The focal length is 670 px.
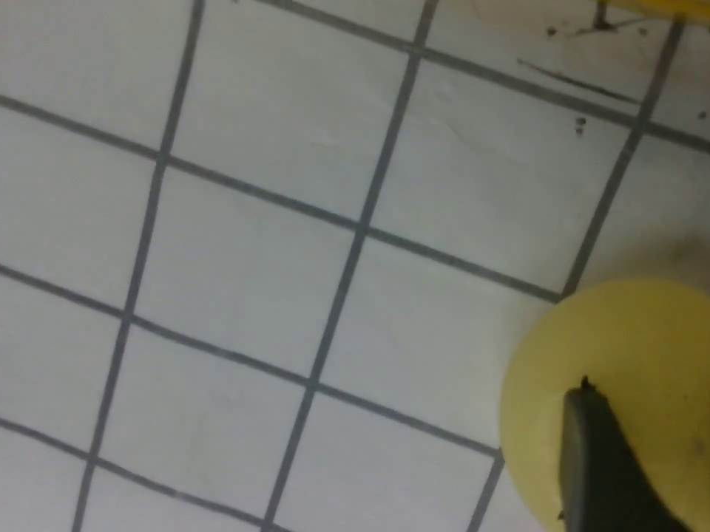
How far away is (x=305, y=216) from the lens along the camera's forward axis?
16.6 centimetres

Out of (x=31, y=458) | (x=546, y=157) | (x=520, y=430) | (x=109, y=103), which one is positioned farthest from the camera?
(x=31, y=458)

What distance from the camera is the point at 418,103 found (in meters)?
0.153

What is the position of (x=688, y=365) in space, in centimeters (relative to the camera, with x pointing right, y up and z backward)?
(5.7, -1.7, -11.1)

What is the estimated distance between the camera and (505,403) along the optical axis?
5.19 inches

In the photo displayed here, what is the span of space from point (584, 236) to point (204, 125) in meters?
0.095

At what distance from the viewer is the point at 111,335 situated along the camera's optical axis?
189mm

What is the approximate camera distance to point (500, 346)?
0.525ft

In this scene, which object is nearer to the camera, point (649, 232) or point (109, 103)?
point (649, 232)

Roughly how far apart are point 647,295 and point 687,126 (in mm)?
43

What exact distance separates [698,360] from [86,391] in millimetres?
159

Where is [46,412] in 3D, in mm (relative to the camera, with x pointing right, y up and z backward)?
(-89, -42, -200)

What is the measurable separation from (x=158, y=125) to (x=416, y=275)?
2.92 inches

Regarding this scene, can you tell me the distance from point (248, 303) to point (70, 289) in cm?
5.2

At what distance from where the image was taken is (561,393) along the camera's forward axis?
118mm

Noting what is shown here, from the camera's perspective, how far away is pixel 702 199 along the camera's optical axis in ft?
0.460

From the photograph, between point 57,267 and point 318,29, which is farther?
point 57,267

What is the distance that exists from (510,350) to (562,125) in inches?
2.11

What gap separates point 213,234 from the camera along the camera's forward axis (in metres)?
0.174

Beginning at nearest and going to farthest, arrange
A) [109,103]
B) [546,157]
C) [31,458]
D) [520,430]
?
1. [520,430]
2. [546,157]
3. [109,103]
4. [31,458]

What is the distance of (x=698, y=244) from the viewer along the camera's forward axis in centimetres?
14.2

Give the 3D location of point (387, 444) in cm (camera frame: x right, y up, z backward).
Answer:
(0.9, -4.6, -17.3)

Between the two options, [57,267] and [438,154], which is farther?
[57,267]
